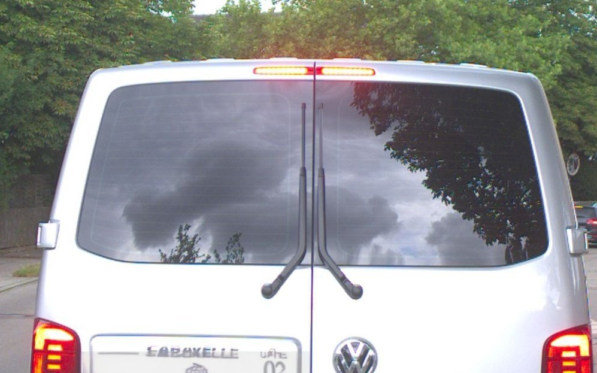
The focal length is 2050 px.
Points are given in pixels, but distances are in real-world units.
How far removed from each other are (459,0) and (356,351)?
245 feet

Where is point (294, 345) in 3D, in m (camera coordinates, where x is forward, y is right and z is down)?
(6.21, -0.01, 0.48)

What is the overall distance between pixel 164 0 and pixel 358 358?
48.0 metres

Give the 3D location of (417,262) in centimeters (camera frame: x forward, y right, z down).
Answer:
(611, 35, 22)

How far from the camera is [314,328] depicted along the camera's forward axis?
6.18 meters

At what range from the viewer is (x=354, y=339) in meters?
6.21

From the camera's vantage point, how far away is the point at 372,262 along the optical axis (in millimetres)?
6166

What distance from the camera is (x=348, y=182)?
6.34 metres

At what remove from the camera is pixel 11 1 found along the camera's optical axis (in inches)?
1905

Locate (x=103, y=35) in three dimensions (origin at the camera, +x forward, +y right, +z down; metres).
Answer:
(49.53, -4.70, -3.63)

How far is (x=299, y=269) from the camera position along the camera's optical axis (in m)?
6.19

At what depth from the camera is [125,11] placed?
49949 mm

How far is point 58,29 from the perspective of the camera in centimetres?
4802

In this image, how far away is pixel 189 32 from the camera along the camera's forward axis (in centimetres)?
5096
